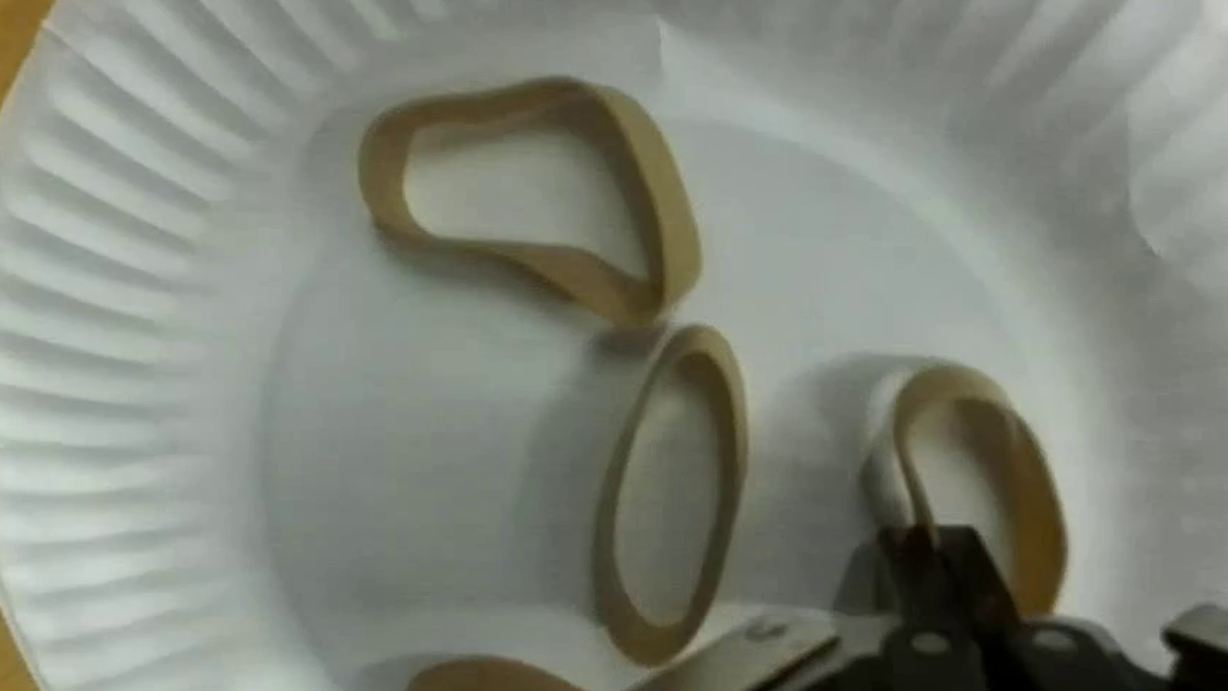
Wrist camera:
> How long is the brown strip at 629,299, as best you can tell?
5.1 cm
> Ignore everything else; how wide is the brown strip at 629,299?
2.9 cm
